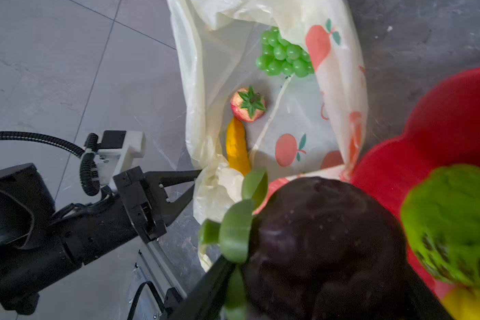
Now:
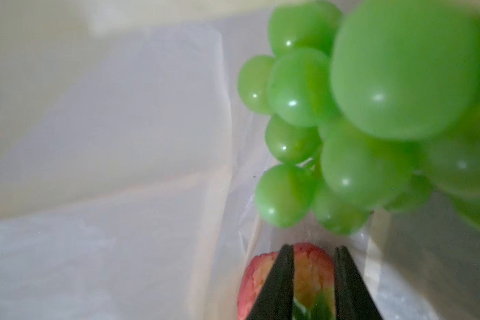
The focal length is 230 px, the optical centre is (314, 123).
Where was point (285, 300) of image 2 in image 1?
on the gripper
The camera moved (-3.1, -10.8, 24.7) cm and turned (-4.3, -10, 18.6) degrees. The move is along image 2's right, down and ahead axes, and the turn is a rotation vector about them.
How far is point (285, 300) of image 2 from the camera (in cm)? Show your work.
Same point in image 1: it moves with the camera, so can't triangulate
Depth by eye ≈ 7.1 cm
